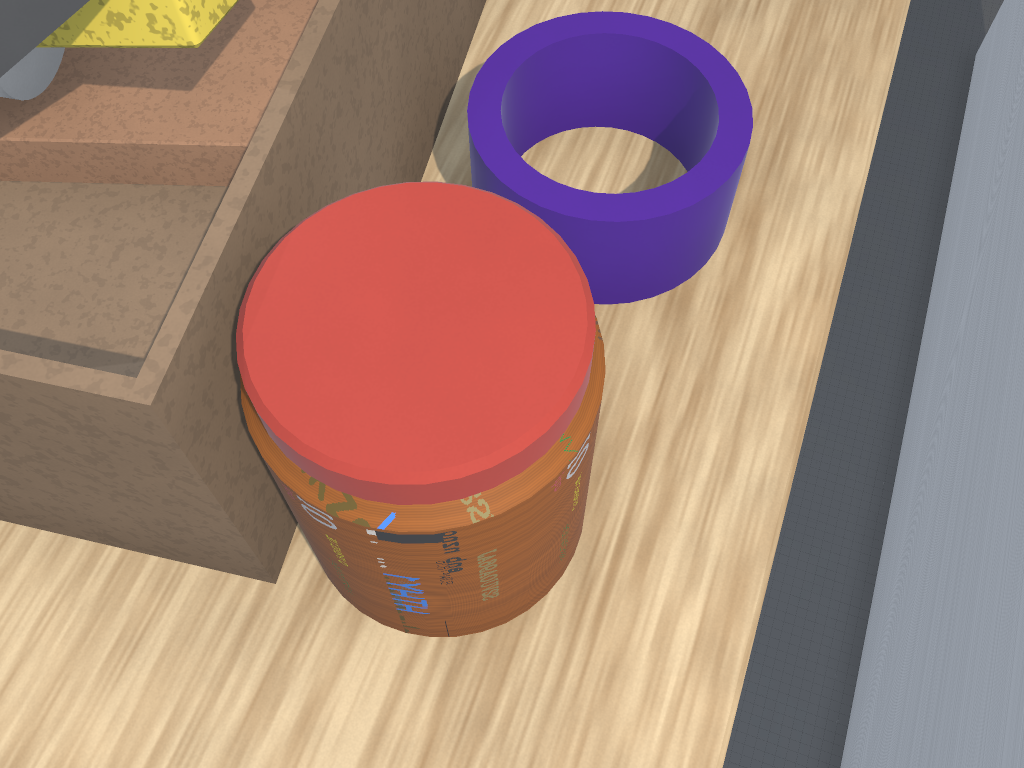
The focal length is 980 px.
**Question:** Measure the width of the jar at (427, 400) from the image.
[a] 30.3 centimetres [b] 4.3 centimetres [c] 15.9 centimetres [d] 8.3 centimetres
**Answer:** d

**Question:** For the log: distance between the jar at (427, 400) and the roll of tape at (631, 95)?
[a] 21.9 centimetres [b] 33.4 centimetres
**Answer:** a

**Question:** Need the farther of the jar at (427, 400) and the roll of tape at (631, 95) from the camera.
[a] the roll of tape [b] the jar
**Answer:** a

